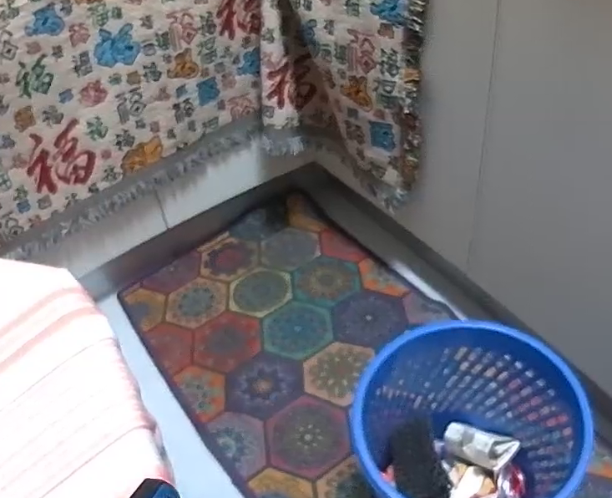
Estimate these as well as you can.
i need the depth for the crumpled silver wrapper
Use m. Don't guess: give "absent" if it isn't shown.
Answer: 0.585 m
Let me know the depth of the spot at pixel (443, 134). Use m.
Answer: 0.718 m
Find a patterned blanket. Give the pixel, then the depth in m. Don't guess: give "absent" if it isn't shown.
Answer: (22, 60), 0.656 m
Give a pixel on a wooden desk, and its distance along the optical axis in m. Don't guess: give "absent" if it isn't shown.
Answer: absent
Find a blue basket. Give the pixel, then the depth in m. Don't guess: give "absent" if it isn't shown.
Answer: (553, 370), 0.503 m
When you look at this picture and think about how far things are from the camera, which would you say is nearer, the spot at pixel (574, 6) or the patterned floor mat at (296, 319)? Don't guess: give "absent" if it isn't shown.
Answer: The spot at pixel (574, 6)
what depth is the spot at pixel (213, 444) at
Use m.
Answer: 0.749 m
